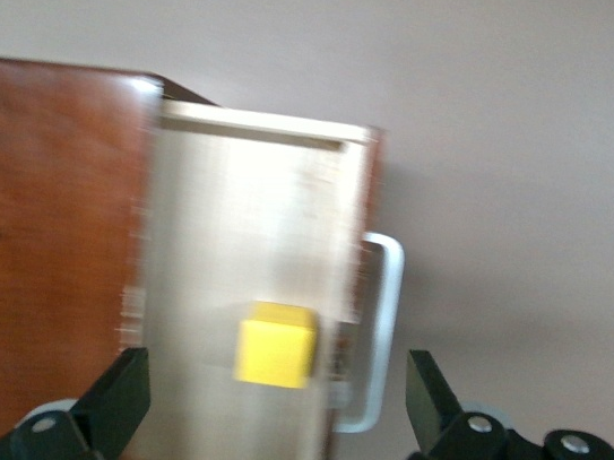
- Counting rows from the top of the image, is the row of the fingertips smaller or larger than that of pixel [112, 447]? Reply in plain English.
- The row number is smaller for the fingertips.
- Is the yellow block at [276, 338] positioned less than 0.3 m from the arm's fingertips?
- yes
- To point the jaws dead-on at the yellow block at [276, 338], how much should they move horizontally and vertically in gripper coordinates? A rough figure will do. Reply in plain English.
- Go 0.01 m left and 0.06 m down.
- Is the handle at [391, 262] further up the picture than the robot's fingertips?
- Yes.
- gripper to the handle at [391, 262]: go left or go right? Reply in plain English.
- That's right.
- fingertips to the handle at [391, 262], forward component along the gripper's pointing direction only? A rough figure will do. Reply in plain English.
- 0.19 m or so.
